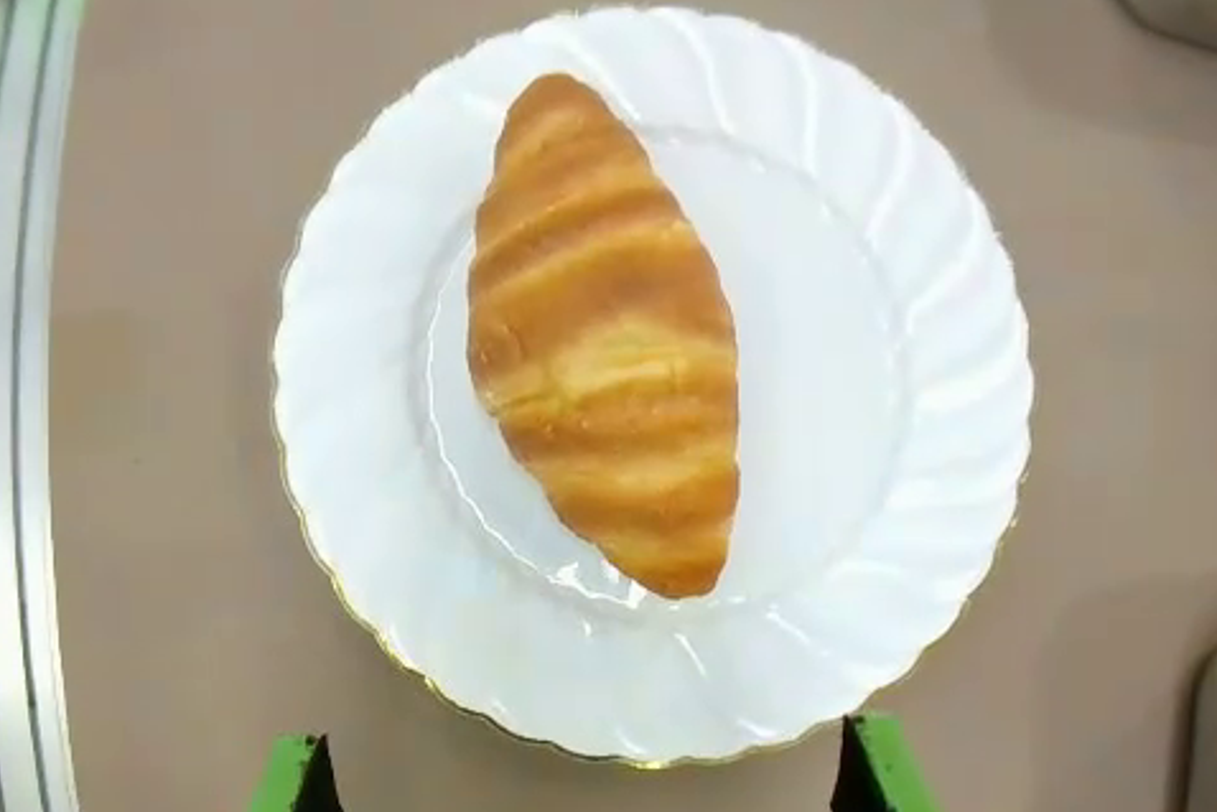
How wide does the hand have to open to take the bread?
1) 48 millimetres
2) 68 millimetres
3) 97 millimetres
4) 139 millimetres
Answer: 2
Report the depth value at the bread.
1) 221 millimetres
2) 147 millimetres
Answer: 1
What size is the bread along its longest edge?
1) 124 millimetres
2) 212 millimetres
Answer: 1
